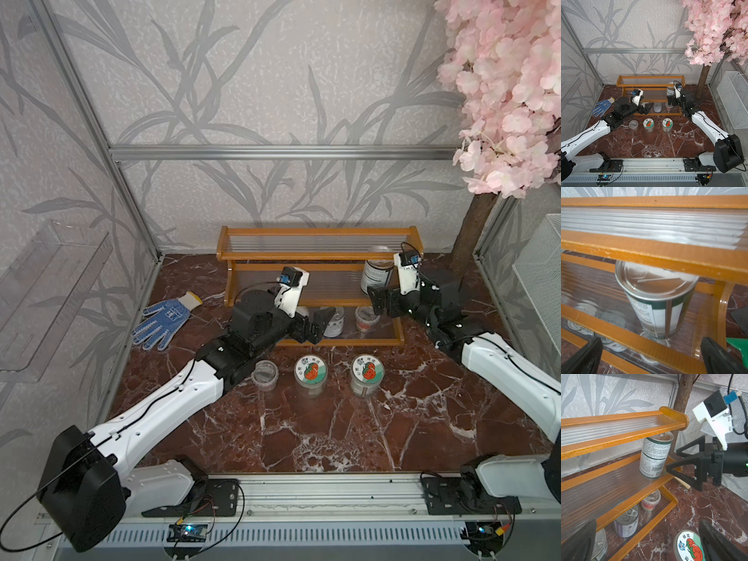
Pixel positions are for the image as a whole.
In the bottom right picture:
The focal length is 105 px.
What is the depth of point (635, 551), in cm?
31.0
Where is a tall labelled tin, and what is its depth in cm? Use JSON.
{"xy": [655, 455], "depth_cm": 25.9}
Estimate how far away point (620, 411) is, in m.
0.519
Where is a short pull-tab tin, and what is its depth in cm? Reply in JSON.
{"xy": [627, 524], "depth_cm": 26.6}
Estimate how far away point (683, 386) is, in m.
0.420
